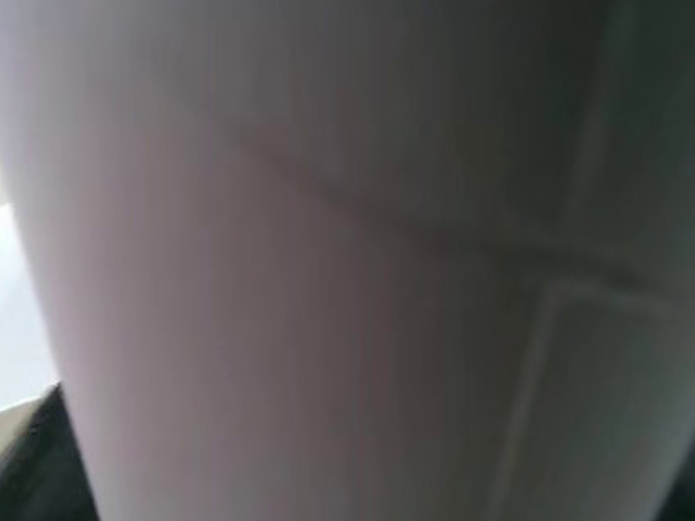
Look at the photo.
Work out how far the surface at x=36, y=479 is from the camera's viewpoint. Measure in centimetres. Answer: 5.8 centimetres
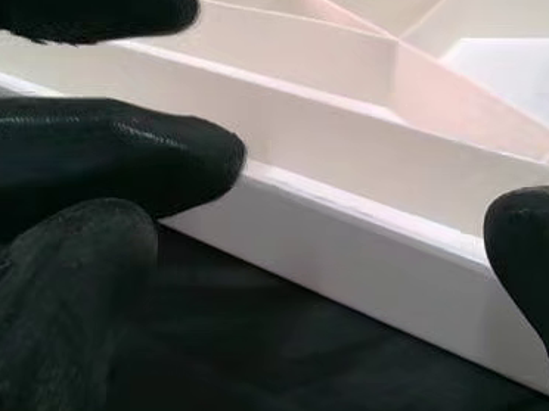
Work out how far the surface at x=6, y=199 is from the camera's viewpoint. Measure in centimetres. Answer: 8.8 centimetres
